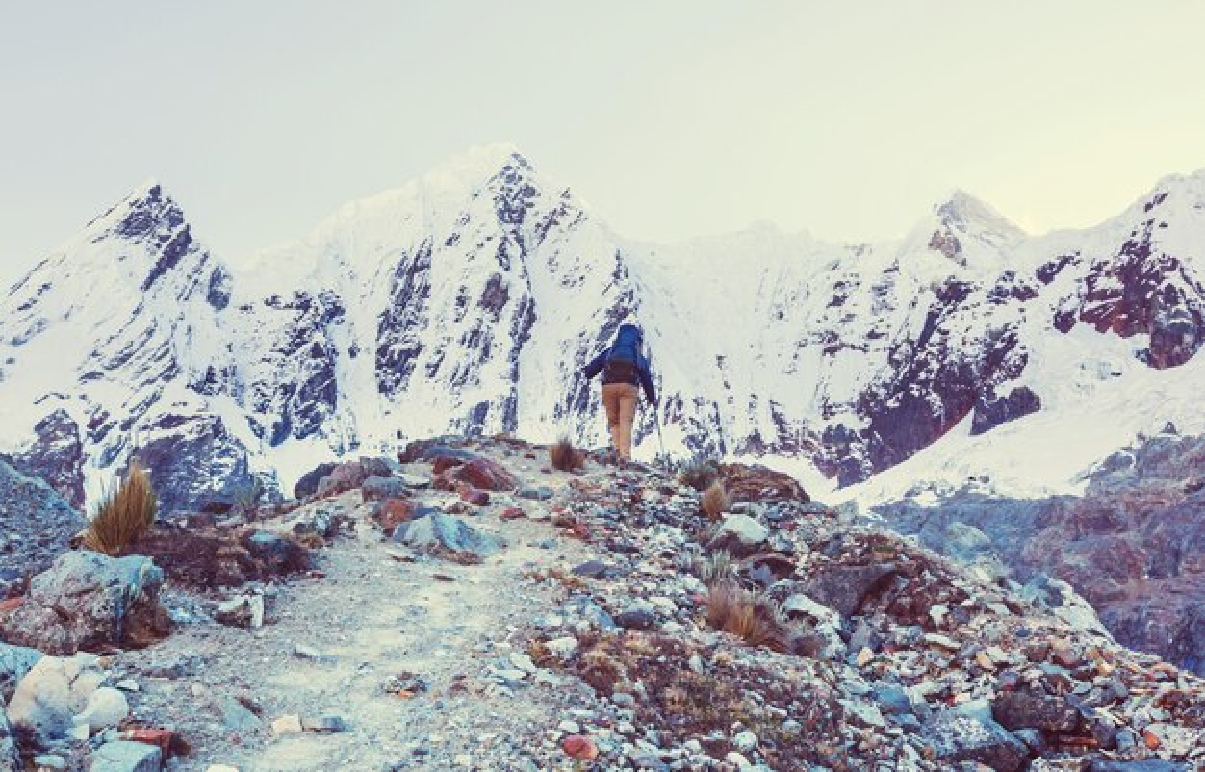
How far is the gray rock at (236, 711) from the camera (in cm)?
636.3
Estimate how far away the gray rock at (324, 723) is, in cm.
645.3
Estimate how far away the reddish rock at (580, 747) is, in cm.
644.5
